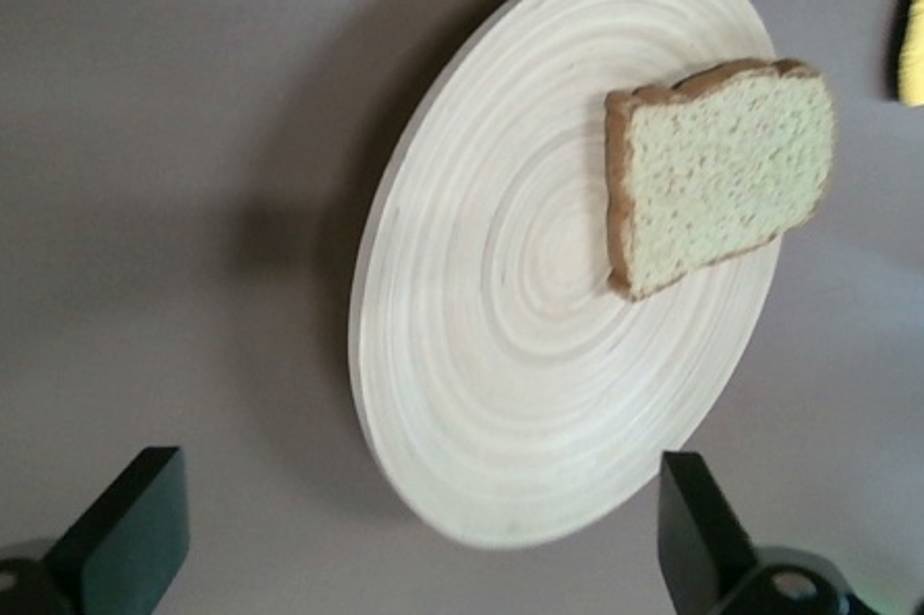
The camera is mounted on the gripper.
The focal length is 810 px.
Which side edge of the frame is the bread at pixel <717, 160> closest to: right or left?
=> right
If the image centre were the origin and the x-axis pointed right, would the bread at pixel <717, 160>'s x value be negative or positive?
=> positive
